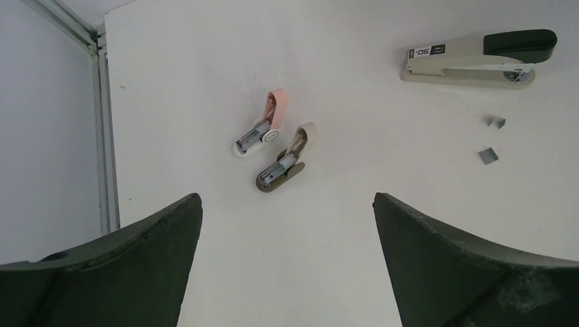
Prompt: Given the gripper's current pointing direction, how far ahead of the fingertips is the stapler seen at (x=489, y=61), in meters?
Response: Close to 0.218 meters.

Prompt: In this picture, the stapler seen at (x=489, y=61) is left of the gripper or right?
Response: That's right.

